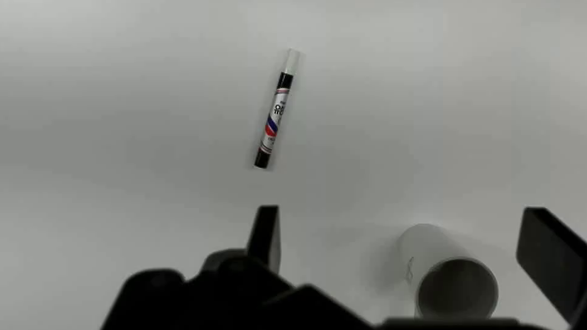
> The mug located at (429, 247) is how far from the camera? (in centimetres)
47.0 cm or so.
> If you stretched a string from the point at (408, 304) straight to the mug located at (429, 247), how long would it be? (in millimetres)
Close to 142 mm.
